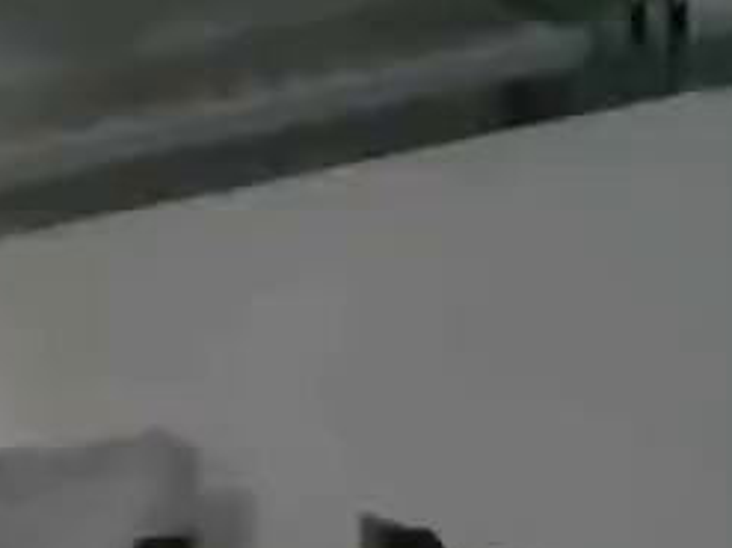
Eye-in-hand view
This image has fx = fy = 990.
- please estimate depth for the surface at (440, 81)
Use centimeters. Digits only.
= 115.8
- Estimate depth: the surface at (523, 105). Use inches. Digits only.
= 59.6
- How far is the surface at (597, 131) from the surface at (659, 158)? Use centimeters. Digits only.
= 6.9
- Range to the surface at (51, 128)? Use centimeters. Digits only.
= 117.4
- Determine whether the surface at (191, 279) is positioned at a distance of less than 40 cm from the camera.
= no
